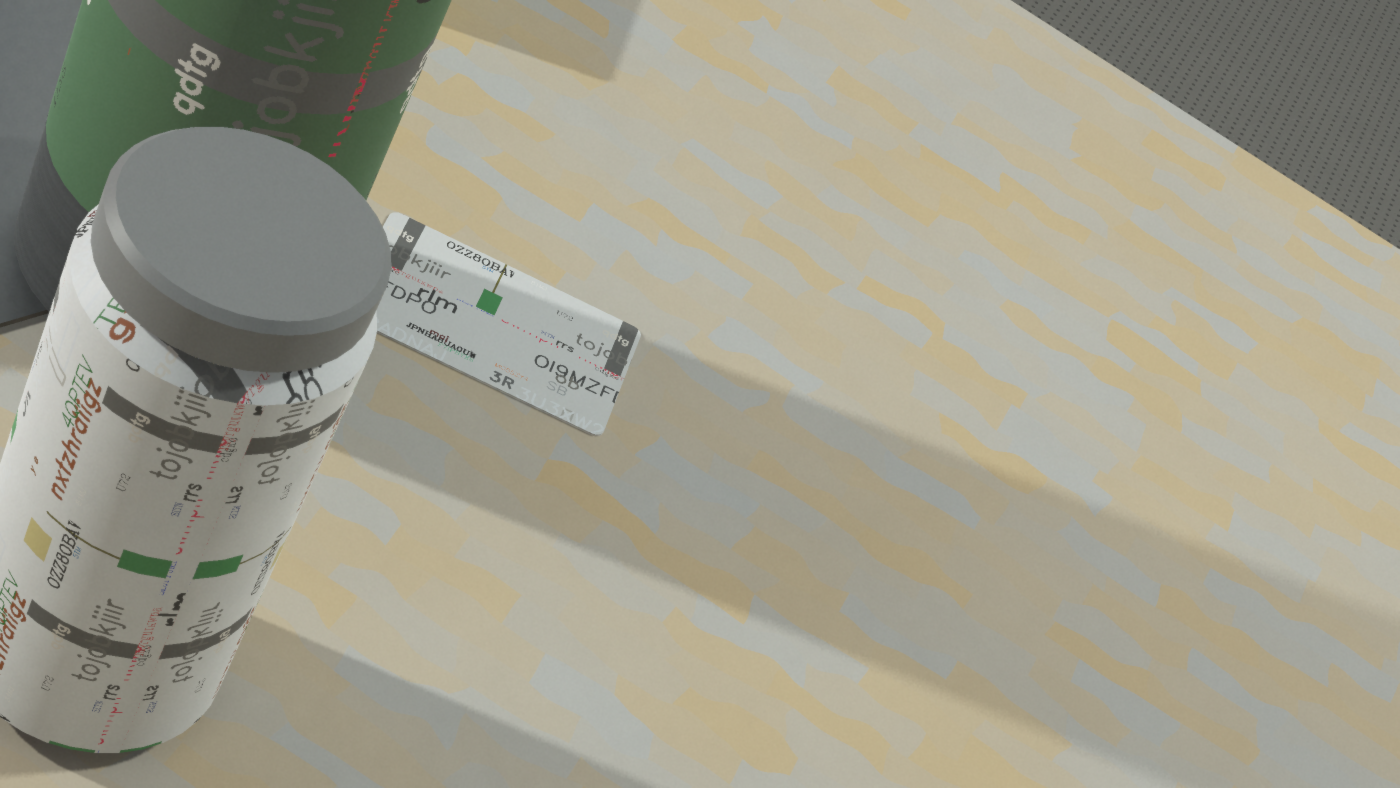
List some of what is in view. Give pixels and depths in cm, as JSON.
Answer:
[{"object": "jar", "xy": [175, 428], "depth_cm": 50.7}]

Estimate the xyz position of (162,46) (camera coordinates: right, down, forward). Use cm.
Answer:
(-13.2, -8.6, 61.1)

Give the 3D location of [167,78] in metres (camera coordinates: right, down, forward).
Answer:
(-0.132, -0.078, 0.615)

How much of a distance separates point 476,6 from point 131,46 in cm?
25.5

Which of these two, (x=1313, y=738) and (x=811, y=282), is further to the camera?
(x=811, y=282)

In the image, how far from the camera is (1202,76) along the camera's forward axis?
2548mm

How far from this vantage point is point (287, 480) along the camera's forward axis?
0.532 metres

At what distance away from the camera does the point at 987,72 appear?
0.966 metres

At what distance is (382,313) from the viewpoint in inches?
28.79

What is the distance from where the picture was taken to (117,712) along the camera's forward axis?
57.1 cm

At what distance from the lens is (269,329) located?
493mm

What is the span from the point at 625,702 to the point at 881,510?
0.131 meters

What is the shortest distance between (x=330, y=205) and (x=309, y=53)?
94 millimetres

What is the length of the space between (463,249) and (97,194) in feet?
0.481

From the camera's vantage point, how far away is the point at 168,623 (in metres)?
0.551

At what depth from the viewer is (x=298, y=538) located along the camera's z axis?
0.659 metres

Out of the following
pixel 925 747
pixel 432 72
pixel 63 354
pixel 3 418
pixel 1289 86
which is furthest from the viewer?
pixel 1289 86

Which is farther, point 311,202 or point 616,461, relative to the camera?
point 616,461
